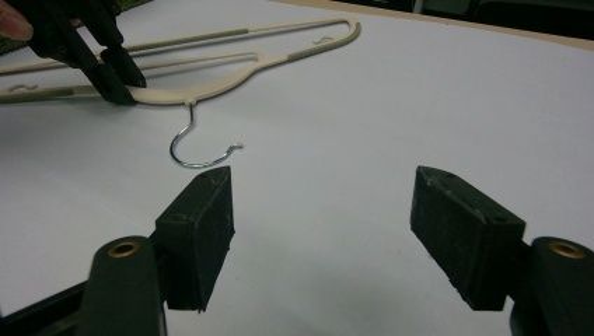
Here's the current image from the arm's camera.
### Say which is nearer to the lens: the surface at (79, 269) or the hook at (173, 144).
the surface at (79, 269)

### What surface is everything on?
It's a plain, white or pale grey flat surface, like a tabletop.

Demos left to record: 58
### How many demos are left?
There are 58 demos left to record.

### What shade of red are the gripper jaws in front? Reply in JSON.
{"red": false, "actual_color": "black"}

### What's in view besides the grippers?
There is a cream clothes hanger with a metal hook, and a bit of a hand at the top left.

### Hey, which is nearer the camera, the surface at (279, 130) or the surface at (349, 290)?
the surface at (349, 290)

